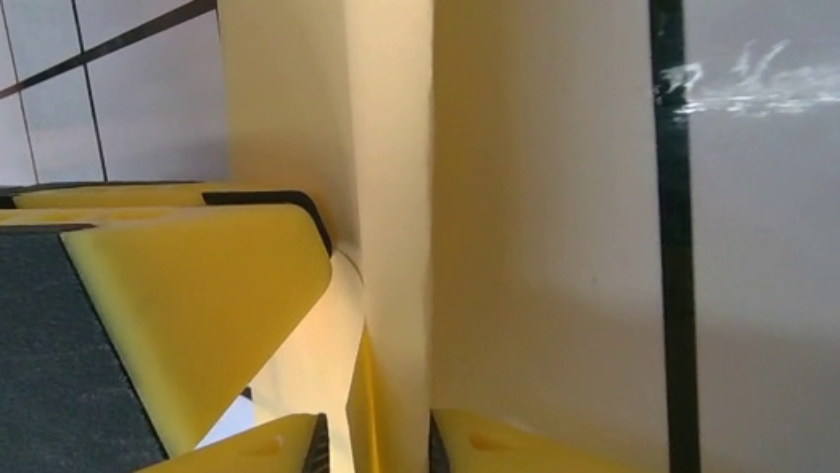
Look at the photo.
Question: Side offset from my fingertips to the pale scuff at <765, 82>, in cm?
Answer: Right by 3.9 cm.

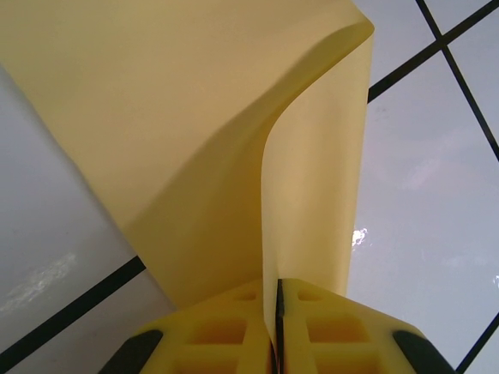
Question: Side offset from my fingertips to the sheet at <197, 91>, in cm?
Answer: Left by 2.2 cm.

